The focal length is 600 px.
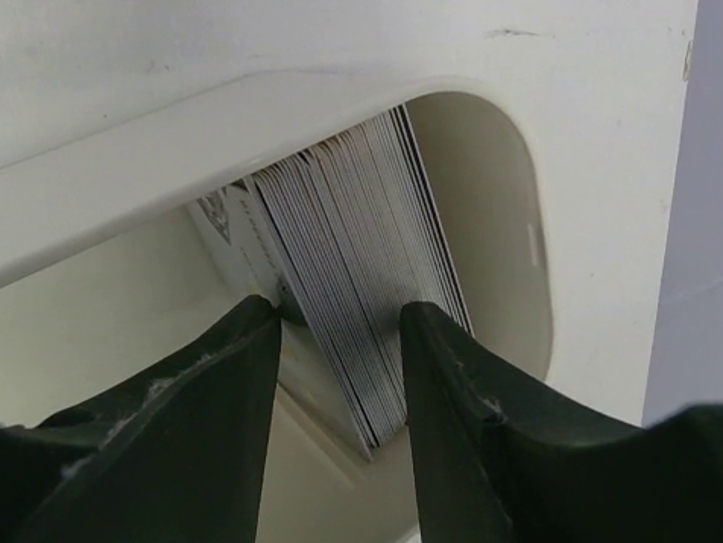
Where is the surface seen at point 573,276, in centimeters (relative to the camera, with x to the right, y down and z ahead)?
(10.3, 0.2, 29.2)

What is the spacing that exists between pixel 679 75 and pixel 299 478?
0.262 meters

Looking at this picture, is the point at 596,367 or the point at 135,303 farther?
the point at 596,367

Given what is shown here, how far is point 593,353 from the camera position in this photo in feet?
1.065

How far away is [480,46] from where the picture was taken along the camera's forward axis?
214mm

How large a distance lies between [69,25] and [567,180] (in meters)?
0.208

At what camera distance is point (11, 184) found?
0.127 meters

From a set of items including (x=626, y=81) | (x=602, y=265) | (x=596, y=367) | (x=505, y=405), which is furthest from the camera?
(x=596, y=367)

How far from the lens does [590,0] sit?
9.37 inches

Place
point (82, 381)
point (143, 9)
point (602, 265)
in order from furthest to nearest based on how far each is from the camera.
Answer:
point (602, 265), point (82, 381), point (143, 9)

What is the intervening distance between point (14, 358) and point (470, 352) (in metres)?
0.124

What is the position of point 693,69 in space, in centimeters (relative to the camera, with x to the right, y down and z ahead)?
(16.8, -10.2, 29.5)

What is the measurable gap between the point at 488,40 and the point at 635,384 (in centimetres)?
24.1

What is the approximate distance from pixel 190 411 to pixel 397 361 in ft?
0.268

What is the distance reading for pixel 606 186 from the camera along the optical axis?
284mm

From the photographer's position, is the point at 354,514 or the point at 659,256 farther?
the point at 659,256

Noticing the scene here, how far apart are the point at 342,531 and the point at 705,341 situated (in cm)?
29.4

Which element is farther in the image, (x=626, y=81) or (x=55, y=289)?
(x=626, y=81)

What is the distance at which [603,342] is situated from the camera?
32.8cm

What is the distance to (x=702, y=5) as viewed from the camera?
28.2 centimetres

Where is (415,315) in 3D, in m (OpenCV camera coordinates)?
(0.011, 0.009, 0.123)

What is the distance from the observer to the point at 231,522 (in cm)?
9.3

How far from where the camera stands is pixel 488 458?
0.203 feet
